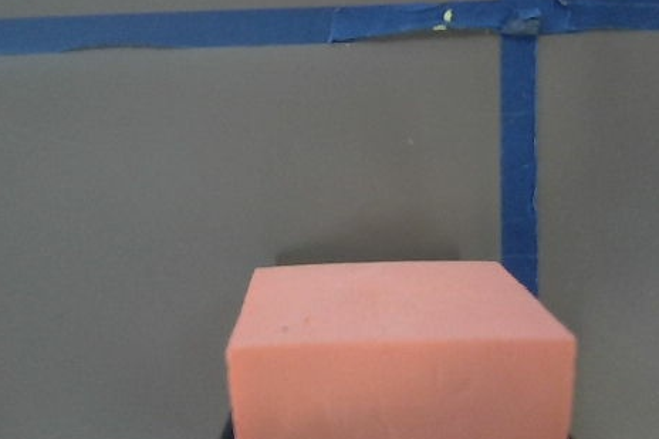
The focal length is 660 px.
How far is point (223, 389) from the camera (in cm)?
18.4
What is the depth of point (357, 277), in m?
0.17
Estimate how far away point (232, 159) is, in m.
0.18
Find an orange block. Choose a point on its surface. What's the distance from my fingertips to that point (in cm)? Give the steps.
Where the fingertips would meet: pixel (385, 427), depth ~ 16.0 cm
Orange block: pixel (401, 392), depth ~ 12.7 cm
Forward = object depth - fingertip depth = 12.7 - 16.0 = -3.3 cm
Right of the fingertips ~ 0.0 cm
Down from the fingertips ~ -1.9 cm
Straight-line distance = sqrt(forward**2 + right**2 + down**2) = sqrt((-3.3)**2 + 0.0**2 + (-1.9)**2) = 3.8 cm
